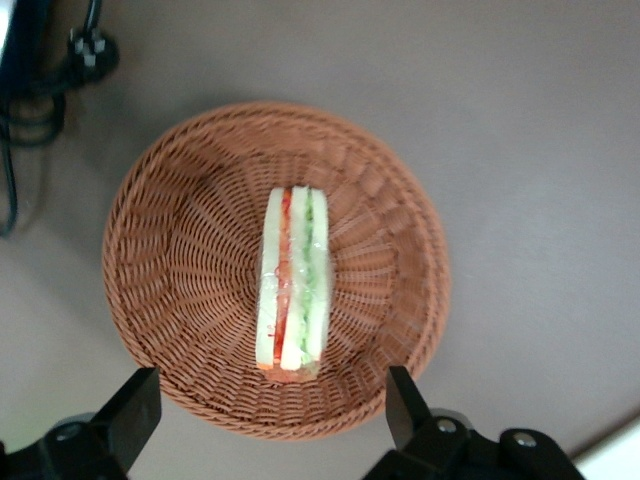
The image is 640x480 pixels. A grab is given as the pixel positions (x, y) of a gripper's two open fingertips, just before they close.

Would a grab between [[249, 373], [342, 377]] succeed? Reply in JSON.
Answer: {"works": false, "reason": "slips"}

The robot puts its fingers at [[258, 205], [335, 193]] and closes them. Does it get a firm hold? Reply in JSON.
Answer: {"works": false, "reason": "slips"}

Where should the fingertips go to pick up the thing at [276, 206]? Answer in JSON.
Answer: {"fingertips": [[248, 277], [344, 274]]}

